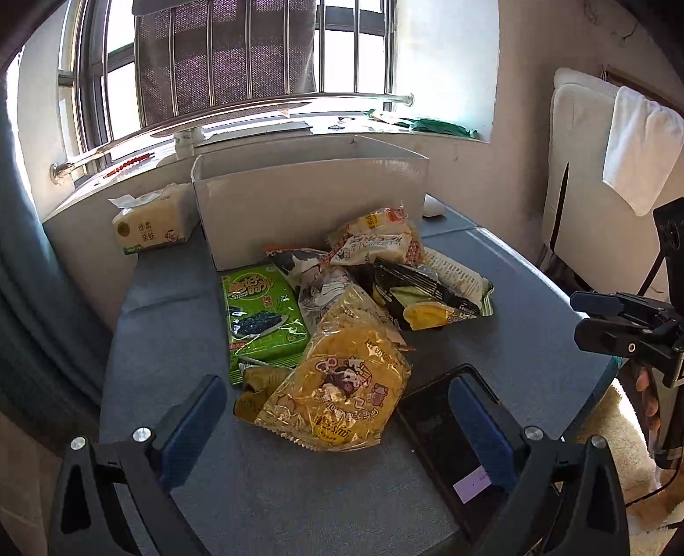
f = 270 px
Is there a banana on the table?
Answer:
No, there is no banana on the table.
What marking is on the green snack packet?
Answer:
Printed lettering and a picture of dark food.
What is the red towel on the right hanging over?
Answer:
The towel is white, over a cream-coloured padded surface.
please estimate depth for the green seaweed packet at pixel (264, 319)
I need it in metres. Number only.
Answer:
0.235
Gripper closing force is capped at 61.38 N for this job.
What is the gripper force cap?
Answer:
The gripper closing force is capped at 61.38 N.
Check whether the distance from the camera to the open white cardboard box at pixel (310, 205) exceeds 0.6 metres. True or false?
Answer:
False.
